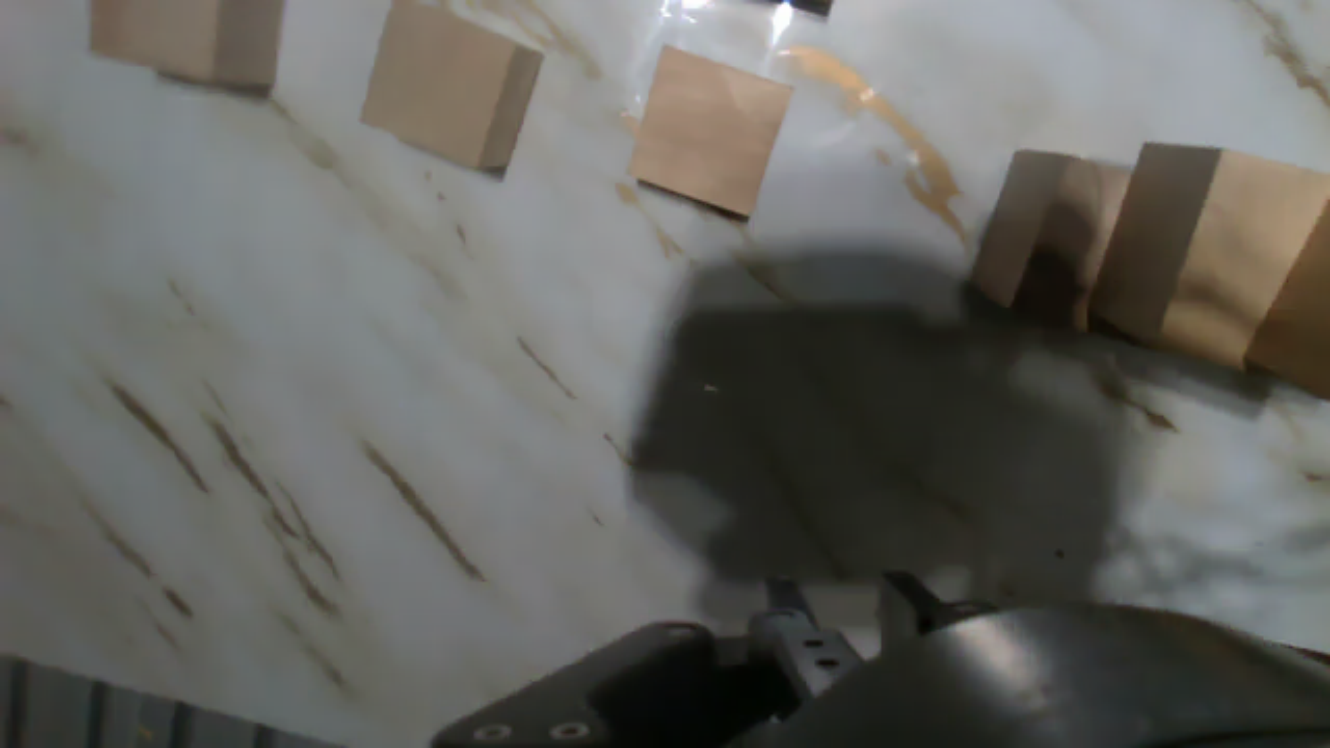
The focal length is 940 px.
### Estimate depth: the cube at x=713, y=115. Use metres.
0.350 metres.

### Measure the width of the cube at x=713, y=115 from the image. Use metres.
0.049 metres.

